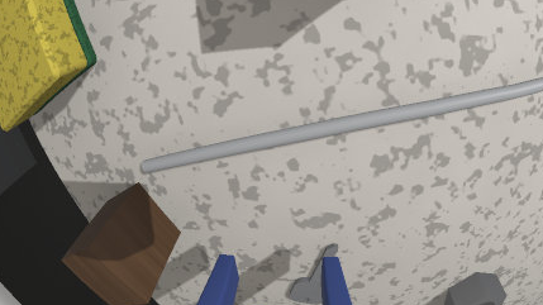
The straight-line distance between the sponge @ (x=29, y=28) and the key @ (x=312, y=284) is 18 cm.
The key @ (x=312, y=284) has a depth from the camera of 15 cm.
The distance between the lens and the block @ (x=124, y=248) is 11 cm.
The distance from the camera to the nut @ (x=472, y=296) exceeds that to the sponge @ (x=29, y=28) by 6 cm.
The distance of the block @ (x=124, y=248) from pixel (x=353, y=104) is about 11 cm.
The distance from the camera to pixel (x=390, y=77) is 10 cm.
